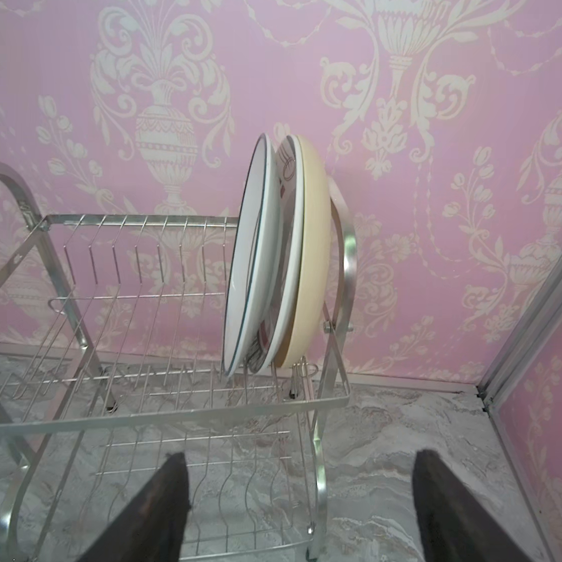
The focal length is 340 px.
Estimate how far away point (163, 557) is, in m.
0.079
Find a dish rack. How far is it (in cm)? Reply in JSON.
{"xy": [137, 387], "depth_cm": 60.9}
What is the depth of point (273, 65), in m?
0.393
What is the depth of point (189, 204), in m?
0.497
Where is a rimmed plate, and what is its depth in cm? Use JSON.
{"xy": [255, 259], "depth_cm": 21.9}
